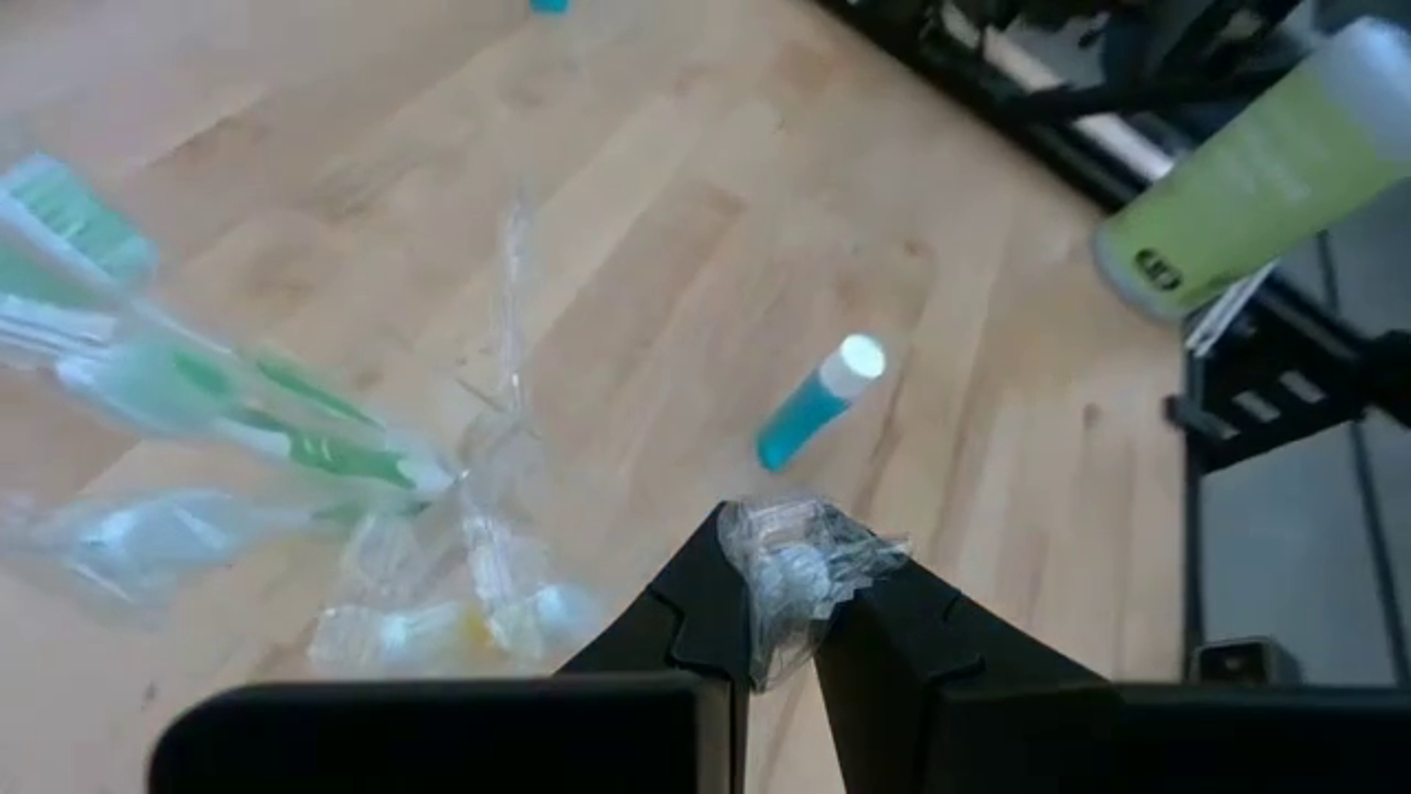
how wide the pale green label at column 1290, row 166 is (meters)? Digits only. 0.099
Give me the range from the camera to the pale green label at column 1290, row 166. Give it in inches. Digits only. 19.4
